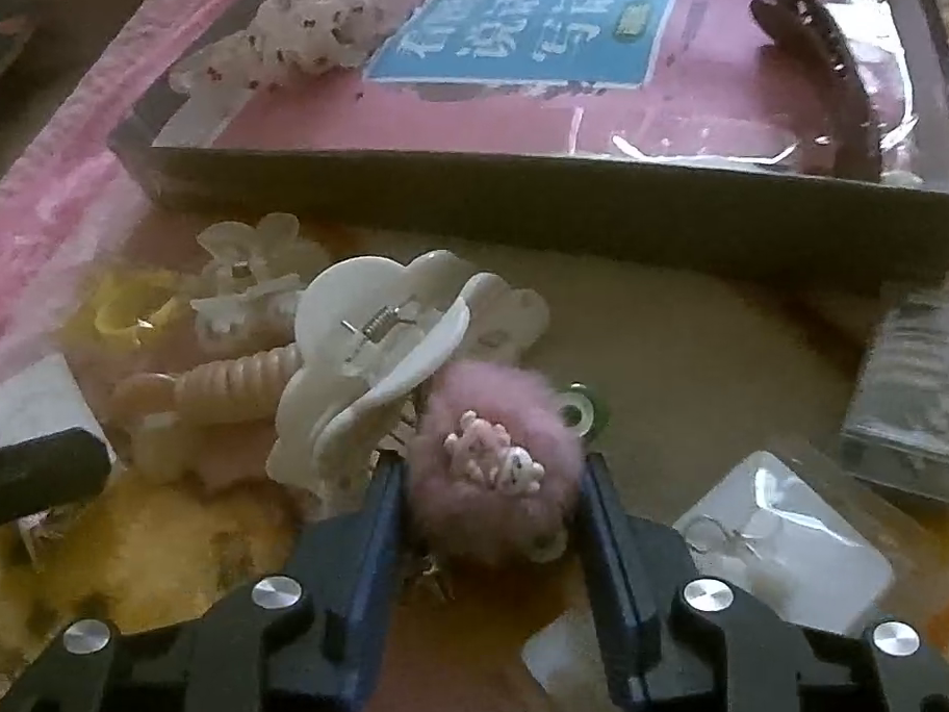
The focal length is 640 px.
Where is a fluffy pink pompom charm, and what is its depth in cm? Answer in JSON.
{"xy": [493, 450], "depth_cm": 10.8}
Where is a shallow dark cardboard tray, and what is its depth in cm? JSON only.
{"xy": [747, 225], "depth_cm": 13.9}
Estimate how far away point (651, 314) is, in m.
0.158
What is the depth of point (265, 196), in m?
0.204
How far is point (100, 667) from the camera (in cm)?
5.7
